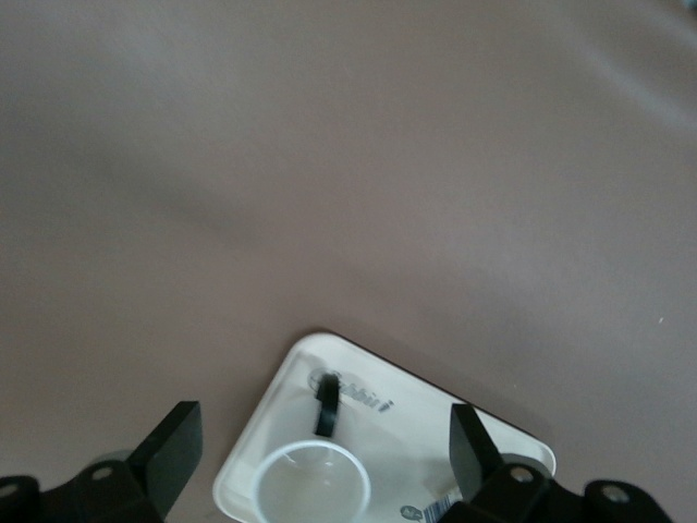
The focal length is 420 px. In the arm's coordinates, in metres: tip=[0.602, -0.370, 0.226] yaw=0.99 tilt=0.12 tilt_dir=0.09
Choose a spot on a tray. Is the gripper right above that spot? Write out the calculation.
Tray: pixel (436, 430)
Where the gripper would land: (321, 288)
Offset right in the image ≈ 0.109 m
Offset up in the image ≈ -0.152 m
Image right, in the arm's axes = (cos(yaw), sin(yaw)) = (cos(0.99), sin(0.99)) = (0.549, 0.836)
Image up, in the arm's axes = (-sin(yaw), cos(yaw)) = (-0.836, 0.549)
Move = offset right * image right + offset up * image up = 0.109 * (0.549, 0.836) + (-0.152) * (-0.836, 0.549) = (0.187, 0.008) m
Target = tip + move = (0.602, -0.370) + (0.187, 0.008) = (0.789, -0.362) m
Distance to move = sqrt(0.187^2 + 0.008^2) = 0.187 m
Lined up (within 0.02 m)? 0.187 >= 0.02, so no
